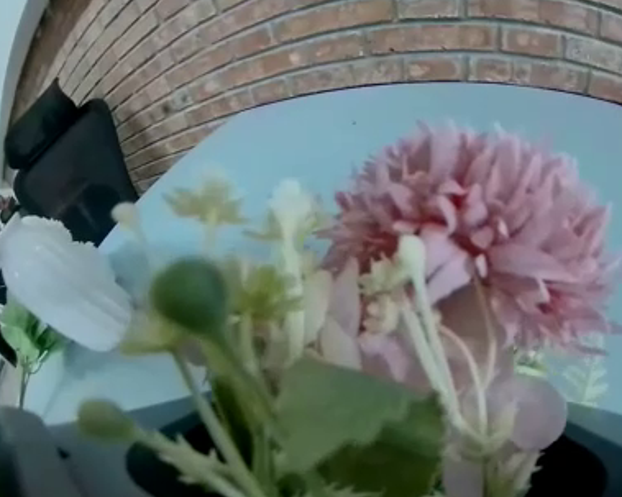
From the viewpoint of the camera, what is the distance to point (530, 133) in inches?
8.20

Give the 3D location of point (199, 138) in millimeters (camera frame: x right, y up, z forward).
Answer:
(-355, 338, 756)

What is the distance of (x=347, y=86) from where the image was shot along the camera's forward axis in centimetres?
48.6

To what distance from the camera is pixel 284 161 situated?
0.32 metres

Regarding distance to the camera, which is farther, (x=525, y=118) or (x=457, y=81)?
(x=457, y=81)

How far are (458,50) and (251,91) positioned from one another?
0.46 m

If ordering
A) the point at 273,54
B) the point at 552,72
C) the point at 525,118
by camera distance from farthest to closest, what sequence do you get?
the point at 273,54, the point at 552,72, the point at 525,118

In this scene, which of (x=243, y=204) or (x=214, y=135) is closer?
(x=243, y=204)

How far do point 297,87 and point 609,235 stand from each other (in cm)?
61.1

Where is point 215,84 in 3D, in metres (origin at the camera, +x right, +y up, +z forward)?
(-0.261, 0.418, 0.597)

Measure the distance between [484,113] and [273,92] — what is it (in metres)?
0.47

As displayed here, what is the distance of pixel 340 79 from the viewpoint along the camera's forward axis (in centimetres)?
48.2

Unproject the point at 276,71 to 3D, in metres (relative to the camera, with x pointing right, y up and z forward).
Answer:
(-0.095, 0.397, 0.520)

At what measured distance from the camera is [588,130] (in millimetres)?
184

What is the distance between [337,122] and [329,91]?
21.4 cm

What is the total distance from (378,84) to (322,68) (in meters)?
0.12

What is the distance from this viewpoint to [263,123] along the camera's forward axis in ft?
1.56

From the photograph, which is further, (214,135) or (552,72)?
(214,135)

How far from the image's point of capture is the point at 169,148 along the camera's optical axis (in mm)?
836

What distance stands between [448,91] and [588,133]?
0.788 feet

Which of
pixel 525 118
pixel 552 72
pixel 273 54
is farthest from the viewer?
pixel 273 54

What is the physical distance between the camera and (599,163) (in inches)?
5.65

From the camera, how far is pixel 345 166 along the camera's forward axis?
0.26m
